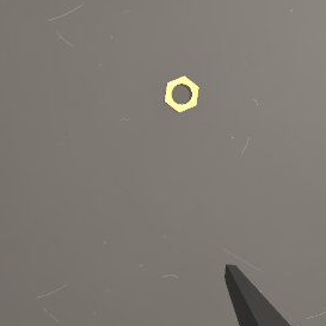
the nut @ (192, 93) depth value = 17.9 cm.
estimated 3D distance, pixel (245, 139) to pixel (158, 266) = 10.3 cm.
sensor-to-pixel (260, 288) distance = 21.3 cm.
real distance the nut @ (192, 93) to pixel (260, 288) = 13.8 cm.
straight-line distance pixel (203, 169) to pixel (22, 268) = 13.8 cm.
